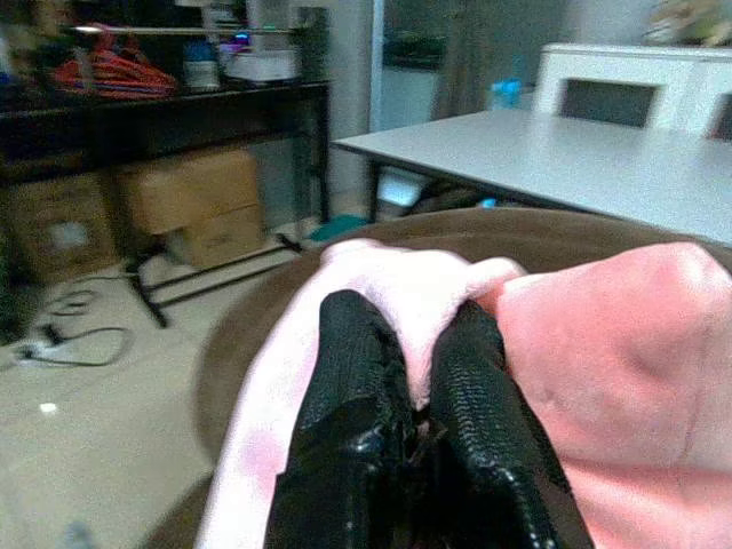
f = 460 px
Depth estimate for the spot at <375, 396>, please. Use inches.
2.5 inches
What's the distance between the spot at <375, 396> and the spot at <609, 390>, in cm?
4.4 centimetres
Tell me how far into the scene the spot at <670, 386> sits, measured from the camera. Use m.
0.075 metres
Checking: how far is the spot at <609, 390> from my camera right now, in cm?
8.0 centimetres
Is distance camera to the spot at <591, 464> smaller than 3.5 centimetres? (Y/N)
N
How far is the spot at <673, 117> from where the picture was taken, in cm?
109.3 centimetres
